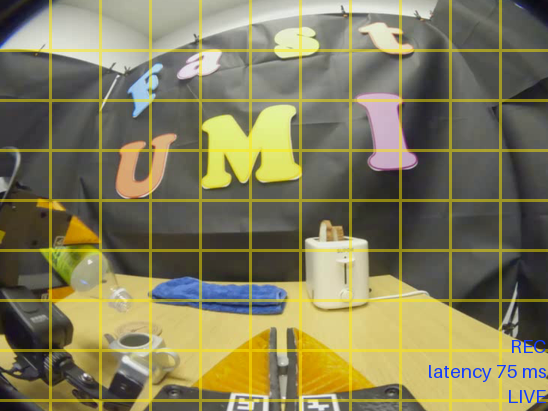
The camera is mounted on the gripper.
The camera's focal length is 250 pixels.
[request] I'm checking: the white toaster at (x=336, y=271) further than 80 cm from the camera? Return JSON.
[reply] {"estimate": false}
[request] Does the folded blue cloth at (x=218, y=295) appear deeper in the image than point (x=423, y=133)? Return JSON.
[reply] {"estimate": false}
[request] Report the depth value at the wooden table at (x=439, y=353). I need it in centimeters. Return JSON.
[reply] {"estimate_cm": 21.0}
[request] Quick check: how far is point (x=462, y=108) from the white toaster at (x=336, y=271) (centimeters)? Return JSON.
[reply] {"estimate_cm": 74.8}
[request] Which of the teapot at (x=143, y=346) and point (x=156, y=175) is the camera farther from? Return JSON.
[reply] {"estimate": "point (x=156, y=175)"}
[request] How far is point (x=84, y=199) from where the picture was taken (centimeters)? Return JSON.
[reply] {"estimate_cm": 95.8}
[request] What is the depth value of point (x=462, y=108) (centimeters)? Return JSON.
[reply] {"estimate_cm": 57.6}
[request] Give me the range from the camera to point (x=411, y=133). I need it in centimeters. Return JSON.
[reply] {"estimate_cm": 63.3}
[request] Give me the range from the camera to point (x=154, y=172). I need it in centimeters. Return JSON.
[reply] {"estimate_cm": 88.9}
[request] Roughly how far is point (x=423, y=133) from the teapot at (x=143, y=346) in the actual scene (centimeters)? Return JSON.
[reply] {"estimate_cm": 85.4}
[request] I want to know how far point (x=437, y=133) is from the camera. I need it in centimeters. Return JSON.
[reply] {"estimate_cm": 60.7}
